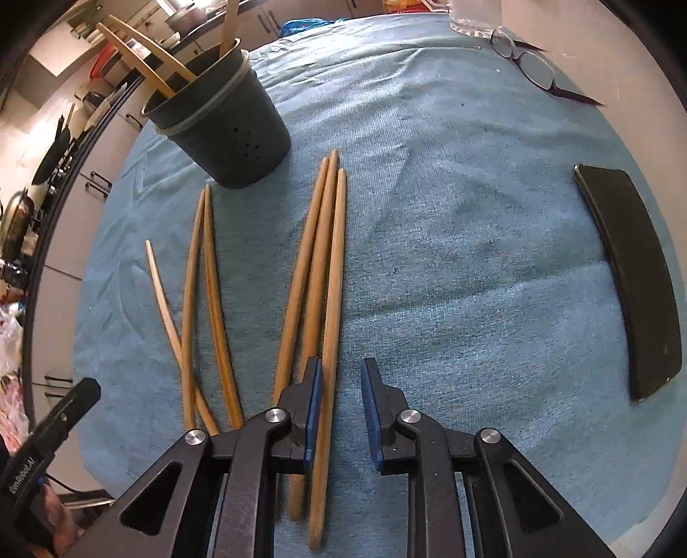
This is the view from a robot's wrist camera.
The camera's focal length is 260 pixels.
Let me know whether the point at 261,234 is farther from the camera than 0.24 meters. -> no
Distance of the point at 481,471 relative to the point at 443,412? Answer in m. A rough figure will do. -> ~0.06 meters
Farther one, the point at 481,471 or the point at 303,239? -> the point at 303,239
